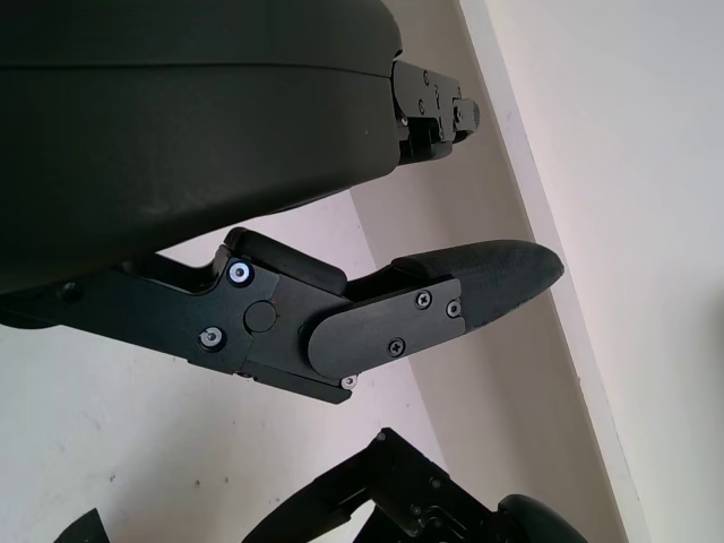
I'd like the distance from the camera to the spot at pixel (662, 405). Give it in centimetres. 53.6 centimetres
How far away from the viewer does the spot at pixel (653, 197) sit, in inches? 19.2 inches
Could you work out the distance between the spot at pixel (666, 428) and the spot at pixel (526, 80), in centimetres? 45.1 centimetres
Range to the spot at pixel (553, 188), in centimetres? 50.5 centimetres
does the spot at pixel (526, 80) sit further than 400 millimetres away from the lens Yes
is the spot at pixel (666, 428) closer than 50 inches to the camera Yes
